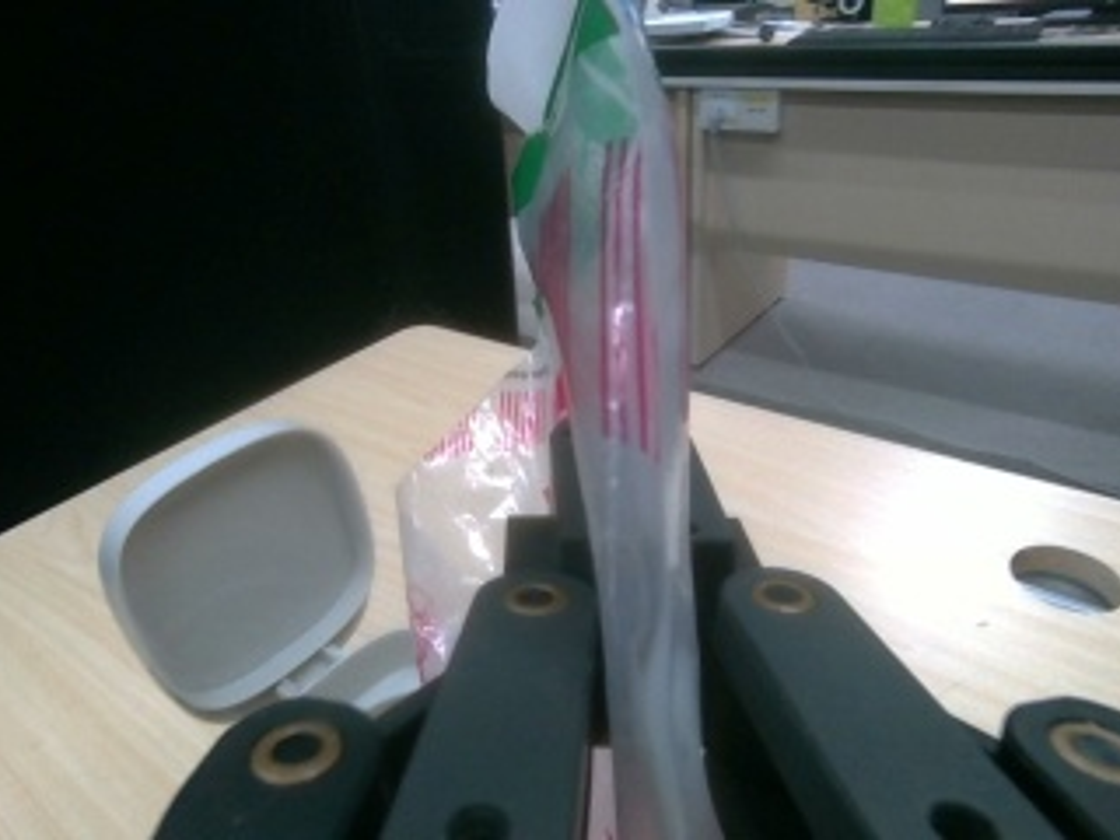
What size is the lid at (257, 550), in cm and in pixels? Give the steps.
True size ≈ 7.4 cm
Edges: (131, 635), (355, 486)
Size in the image = √((355 - 131)² + (635 - 486)²) = 269 px
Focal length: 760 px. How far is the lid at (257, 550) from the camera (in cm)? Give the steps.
Depth = focal length · true size / size in the image = 760 · 7.4 / 269 = 20.9 cm
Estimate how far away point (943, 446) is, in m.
1.595
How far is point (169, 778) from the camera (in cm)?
32.2
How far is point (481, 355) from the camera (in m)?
0.651
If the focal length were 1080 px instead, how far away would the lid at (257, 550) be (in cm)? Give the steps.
Depth = focal length · true size / size in the image = 1080 · 7.4 / 269 = 29.7 cm
